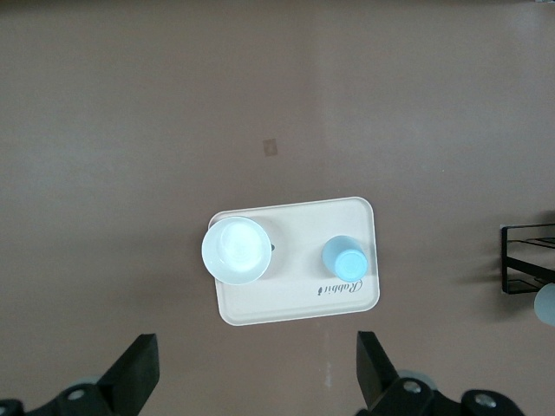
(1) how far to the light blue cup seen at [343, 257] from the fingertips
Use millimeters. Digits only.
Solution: 399
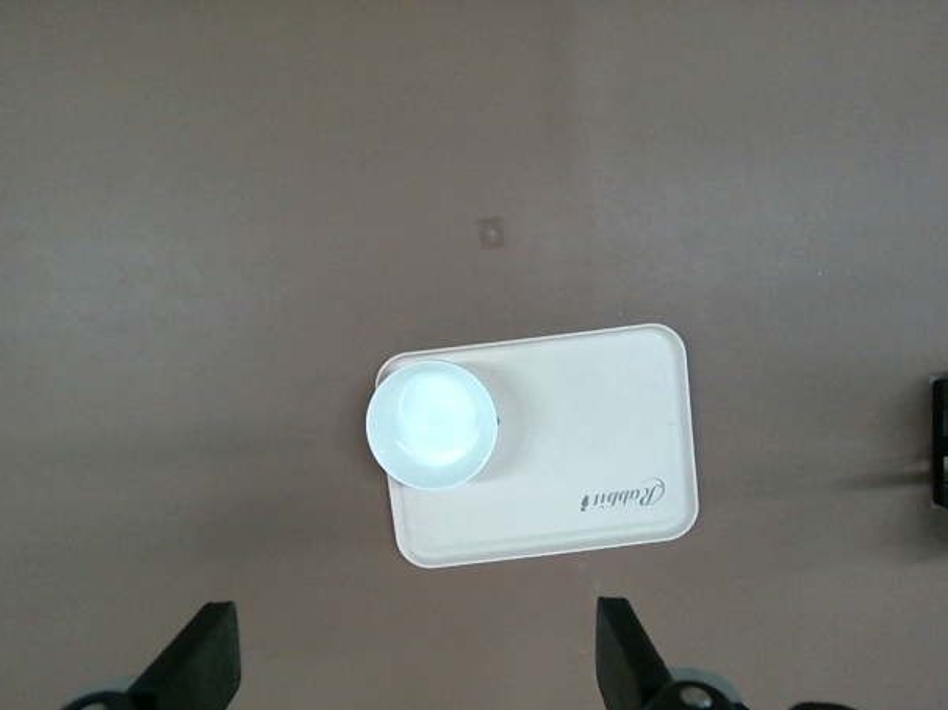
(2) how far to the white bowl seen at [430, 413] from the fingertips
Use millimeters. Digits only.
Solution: 426
